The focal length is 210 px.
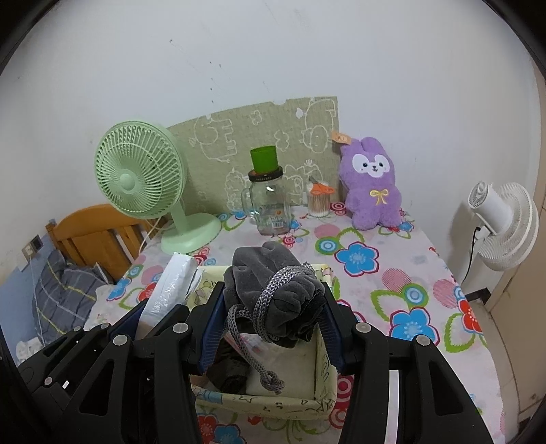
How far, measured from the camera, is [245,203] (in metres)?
0.580

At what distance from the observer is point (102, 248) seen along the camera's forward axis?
711mm

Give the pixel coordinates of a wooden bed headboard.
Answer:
[92,236]

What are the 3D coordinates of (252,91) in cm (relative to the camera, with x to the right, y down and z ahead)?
(-4.5, -33.9, 41.8)

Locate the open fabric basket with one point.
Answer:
(321,355)

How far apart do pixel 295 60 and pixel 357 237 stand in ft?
1.407

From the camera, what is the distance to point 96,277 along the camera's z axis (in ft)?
2.297

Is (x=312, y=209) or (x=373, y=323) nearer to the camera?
(x=373, y=323)

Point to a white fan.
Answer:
[505,225]

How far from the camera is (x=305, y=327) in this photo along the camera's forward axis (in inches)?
3.58

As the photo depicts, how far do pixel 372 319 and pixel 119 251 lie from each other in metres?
0.911

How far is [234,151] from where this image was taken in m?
0.508

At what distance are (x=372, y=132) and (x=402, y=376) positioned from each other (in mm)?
537

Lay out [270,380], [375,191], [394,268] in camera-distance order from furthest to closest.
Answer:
[375,191] > [394,268] > [270,380]

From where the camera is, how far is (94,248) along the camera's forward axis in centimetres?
71.5

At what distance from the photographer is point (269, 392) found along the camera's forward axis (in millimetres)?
168

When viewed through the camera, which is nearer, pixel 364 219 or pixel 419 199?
pixel 364 219

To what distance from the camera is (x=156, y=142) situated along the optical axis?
29.9cm

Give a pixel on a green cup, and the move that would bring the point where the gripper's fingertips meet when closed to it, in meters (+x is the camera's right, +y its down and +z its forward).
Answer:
(263, 159), offset (-0.015, -0.179, 0.256)

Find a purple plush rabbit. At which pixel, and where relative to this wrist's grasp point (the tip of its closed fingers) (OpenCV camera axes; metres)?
[372, 184], offset (0.211, -0.139, 0.267)

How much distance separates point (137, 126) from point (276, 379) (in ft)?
1.305

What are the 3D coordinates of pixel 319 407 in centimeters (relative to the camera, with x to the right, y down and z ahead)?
(3.3, 12.0, 10.5)

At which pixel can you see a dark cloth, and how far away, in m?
[229,369], 0.180 m
